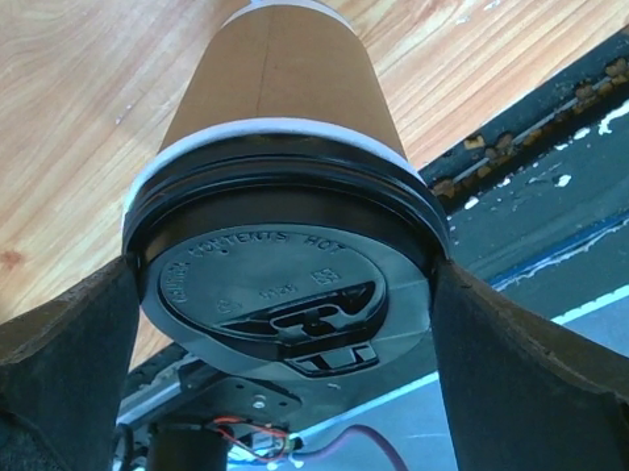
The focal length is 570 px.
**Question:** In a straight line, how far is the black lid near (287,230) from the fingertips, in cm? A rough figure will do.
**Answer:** 3 cm away.

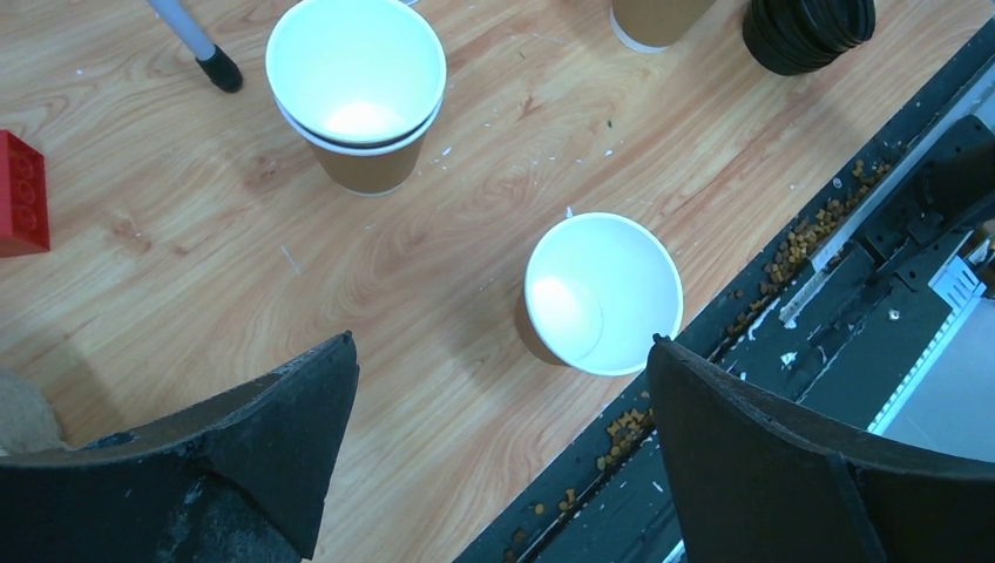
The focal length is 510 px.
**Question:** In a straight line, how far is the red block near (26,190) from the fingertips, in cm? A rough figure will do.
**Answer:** 32 cm away.

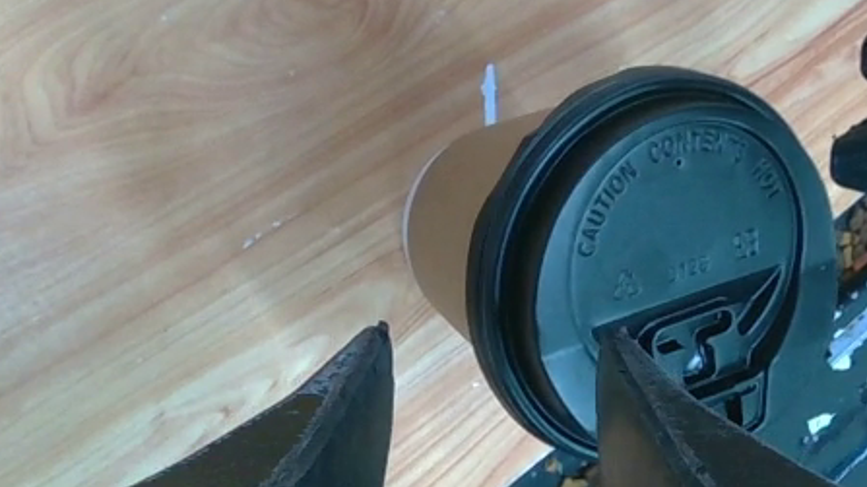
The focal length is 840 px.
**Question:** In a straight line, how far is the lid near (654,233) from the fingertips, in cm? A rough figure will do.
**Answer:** 4 cm away.

